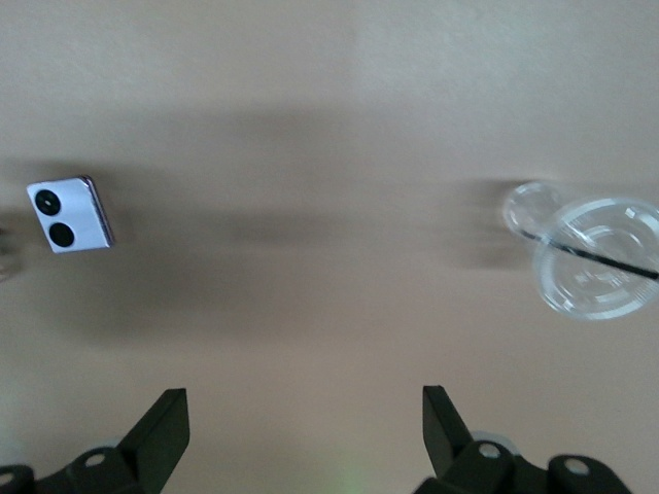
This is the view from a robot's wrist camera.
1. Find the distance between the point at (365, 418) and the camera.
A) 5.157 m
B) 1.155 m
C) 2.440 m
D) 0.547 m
D
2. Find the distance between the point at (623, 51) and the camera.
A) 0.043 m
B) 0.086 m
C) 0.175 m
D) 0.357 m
D
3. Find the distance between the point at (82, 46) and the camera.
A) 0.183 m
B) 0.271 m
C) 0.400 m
C
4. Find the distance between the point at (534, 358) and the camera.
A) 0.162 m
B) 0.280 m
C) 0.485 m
C
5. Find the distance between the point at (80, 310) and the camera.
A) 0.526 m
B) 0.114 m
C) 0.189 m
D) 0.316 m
A
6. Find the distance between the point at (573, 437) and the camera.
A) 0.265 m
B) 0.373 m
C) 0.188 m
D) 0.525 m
D
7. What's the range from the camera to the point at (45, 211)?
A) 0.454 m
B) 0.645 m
A
